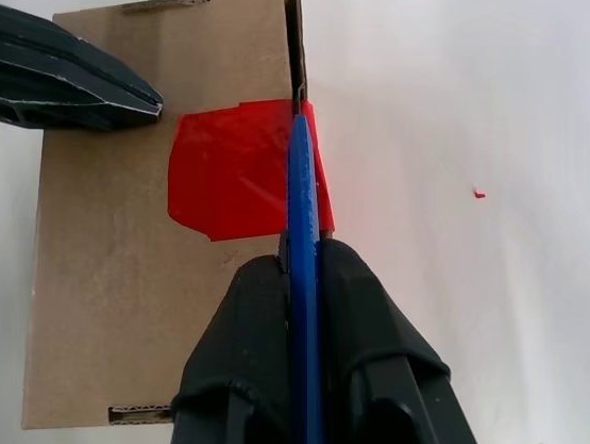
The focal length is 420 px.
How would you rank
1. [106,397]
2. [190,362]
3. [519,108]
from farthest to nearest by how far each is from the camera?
[519,108], [106,397], [190,362]

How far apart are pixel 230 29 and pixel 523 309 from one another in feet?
0.515

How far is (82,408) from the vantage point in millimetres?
109

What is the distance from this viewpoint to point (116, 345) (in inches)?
4.47

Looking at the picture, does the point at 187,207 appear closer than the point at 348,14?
Yes

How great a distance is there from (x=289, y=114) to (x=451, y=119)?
10.0 centimetres

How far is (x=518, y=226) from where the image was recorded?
0.595ft

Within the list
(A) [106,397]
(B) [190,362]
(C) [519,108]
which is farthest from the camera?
(C) [519,108]

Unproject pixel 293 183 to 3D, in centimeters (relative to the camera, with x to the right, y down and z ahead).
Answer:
(0.0, -0.9, 9.7)

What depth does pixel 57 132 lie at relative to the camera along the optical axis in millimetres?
132

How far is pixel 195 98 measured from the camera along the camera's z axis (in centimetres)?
13.4

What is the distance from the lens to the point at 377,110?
7.82 inches

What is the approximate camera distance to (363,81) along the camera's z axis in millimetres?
203

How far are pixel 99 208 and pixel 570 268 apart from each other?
0.602 feet

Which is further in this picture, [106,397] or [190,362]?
[106,397]

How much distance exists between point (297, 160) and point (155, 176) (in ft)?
0.165

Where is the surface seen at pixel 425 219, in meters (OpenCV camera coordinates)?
(0.057, -0.001, 0.185)

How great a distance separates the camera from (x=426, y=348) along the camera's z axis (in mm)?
63

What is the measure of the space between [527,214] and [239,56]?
0.449 ft

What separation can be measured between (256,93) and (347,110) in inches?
3.05

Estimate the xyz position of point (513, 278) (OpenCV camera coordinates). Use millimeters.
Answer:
(92, 24, 176)

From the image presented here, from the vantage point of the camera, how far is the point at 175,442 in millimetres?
53
